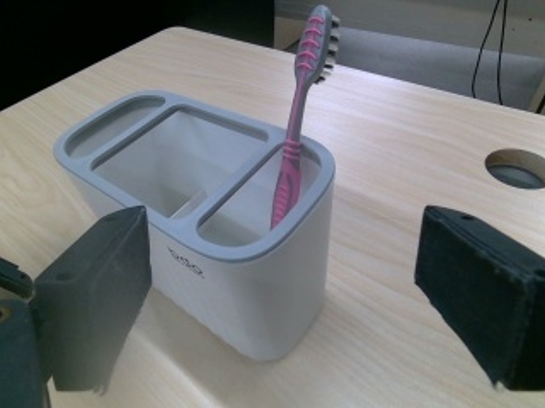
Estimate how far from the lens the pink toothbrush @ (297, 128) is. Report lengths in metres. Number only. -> 0.169
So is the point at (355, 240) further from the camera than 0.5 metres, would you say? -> no
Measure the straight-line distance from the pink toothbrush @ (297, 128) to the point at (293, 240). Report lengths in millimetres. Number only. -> 54
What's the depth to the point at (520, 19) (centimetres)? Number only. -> 123.4
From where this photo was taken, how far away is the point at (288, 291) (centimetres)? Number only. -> 17.2
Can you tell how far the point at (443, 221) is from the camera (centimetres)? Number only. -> 8.7
